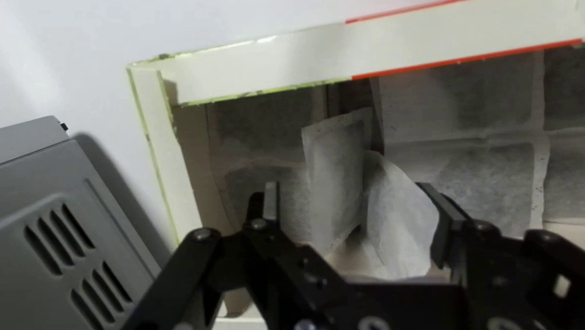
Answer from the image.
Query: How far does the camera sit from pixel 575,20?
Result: 0.116 meters
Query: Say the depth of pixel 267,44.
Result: 0.134 meters
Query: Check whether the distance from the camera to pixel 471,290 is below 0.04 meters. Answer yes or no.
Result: no
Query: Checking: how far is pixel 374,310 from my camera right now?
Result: 0.079 meters
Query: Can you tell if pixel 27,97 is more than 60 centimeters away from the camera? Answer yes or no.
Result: no
